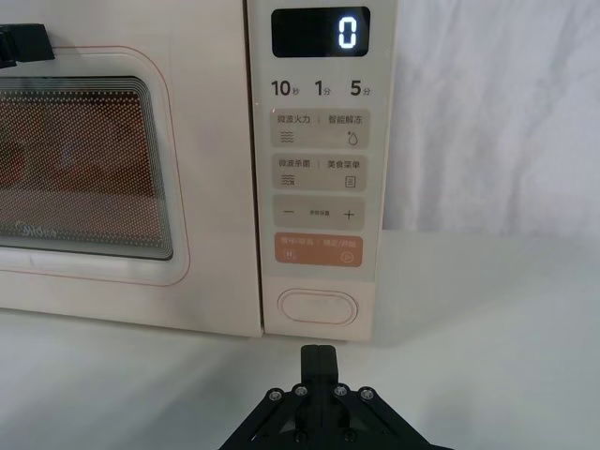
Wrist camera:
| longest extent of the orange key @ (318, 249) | 2 in |
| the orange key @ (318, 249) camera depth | 10 in |
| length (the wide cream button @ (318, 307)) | 2 in |
